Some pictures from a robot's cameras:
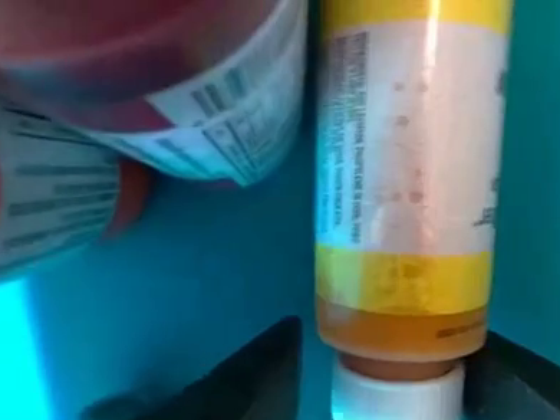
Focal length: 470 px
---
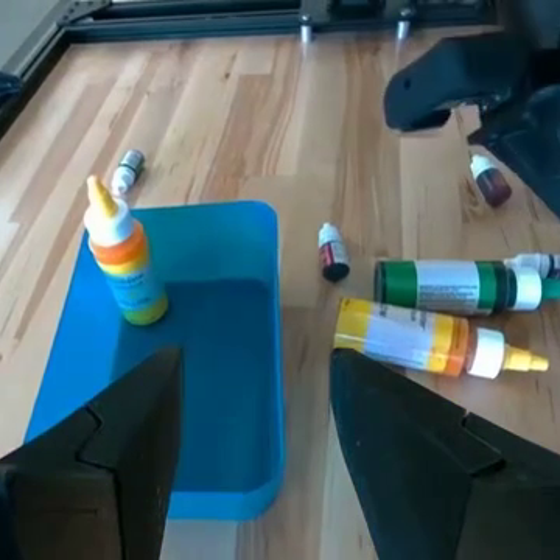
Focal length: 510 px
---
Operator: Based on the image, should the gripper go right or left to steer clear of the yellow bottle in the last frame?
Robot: right
